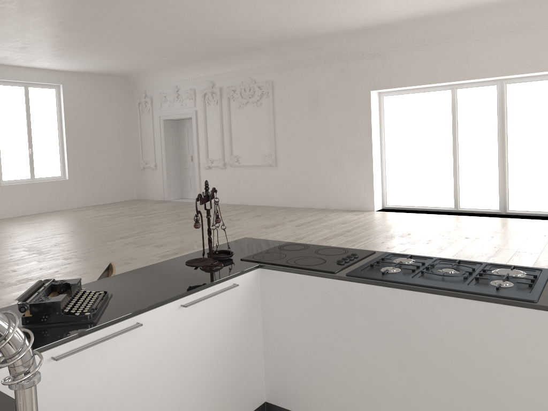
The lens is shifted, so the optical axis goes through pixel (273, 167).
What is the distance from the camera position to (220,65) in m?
12.4

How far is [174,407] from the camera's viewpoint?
2125mm

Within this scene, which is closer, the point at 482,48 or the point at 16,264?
the point at 16,264

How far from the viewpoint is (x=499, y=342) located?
192 centimetres

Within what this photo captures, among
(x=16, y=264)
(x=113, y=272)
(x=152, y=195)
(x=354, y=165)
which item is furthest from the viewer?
(x=152, y=195)

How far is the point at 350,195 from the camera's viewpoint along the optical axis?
34.7 ft

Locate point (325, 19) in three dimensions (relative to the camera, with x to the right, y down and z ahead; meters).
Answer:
(0.95, -2.75, 8.78)

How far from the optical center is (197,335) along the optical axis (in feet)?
7.36

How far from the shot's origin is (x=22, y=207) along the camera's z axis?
12171 mm

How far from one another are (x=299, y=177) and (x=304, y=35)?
3305 millimetres

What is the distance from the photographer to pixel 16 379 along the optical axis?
0.37 metres

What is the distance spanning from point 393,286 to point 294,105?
933cm

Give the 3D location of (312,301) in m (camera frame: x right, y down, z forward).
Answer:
(0.20, 0.69, 2.44)

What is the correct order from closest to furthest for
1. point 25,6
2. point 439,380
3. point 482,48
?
point 439,380 → point 25,6 → point 482,48

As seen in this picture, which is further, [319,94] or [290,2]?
[319,94]

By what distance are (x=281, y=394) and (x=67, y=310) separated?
52.0 inches

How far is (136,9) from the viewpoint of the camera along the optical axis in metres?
7.66

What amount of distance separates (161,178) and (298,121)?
5120 millimetres

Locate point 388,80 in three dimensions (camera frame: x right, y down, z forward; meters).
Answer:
(2.38, -1.83, 9.87)

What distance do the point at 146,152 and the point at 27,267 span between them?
27.2 feet

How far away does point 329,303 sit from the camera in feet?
7.81

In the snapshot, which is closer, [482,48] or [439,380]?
[439,380]

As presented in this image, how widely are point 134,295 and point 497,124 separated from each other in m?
8.63
